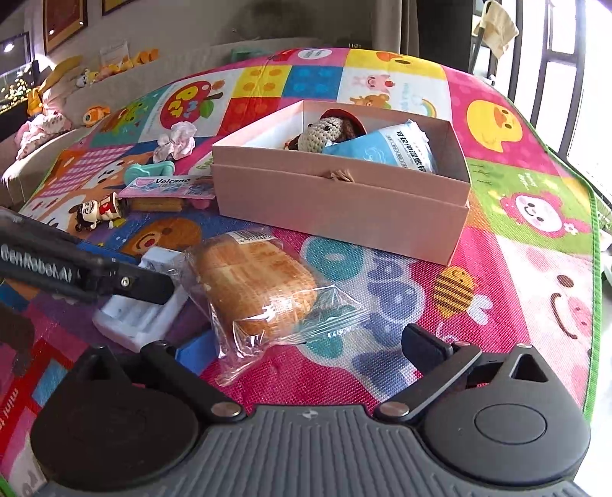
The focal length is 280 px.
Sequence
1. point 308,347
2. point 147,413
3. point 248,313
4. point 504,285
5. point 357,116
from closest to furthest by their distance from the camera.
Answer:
1. point 147,413
2. point 248,313
3. point 308,347
4. point 504,285
5. point 357,116

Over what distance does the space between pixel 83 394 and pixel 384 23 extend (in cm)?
98.2

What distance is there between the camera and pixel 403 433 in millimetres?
47

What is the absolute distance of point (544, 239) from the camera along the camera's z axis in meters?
0.233

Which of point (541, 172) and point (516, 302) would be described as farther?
point (541, 172)

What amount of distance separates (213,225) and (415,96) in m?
0.405

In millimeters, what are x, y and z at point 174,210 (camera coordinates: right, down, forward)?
(-133, -48, 256)

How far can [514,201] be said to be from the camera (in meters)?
0.286

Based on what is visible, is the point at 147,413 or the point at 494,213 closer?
the point at 147,413

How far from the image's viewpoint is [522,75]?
6.627ft

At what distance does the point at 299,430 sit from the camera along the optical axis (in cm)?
4.9

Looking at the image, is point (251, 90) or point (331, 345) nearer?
point (331, 345)

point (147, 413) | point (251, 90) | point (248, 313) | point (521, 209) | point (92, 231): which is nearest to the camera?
point (147, 413)

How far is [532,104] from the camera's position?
1.958 metres

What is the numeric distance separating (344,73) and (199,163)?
312mm

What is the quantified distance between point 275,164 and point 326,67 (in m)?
0.391

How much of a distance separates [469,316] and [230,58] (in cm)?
123.2

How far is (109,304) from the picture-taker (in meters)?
0.152

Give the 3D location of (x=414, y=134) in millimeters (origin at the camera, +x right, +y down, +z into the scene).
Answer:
(95, -113, 232)

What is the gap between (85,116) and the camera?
112.1cm

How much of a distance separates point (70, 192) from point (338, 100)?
479mm

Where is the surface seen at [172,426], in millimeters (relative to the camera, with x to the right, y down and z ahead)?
(-28, 34, 46)

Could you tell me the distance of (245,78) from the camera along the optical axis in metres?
0.469
